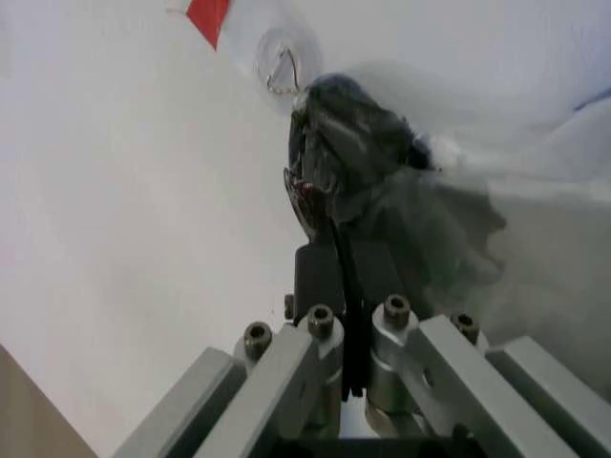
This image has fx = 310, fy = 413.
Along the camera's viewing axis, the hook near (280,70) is 18.3 cm out.
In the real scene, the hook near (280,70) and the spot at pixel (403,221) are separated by 10.2 cm, point to point.
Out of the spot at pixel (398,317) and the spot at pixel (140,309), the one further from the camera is the spot at pixel (140,309).
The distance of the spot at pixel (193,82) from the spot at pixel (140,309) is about 23.6 cm.
